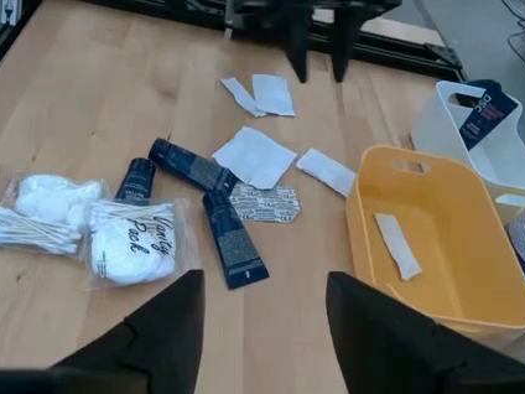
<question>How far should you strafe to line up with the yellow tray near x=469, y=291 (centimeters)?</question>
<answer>right: 23.9</answer>
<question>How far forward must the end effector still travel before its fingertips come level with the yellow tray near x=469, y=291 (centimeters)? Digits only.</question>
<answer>27.3</answer>
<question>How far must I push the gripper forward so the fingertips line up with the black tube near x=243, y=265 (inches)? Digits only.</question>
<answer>10.4</answer>
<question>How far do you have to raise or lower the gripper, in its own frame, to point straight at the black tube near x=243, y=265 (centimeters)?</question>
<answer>down: 12.7</answer>
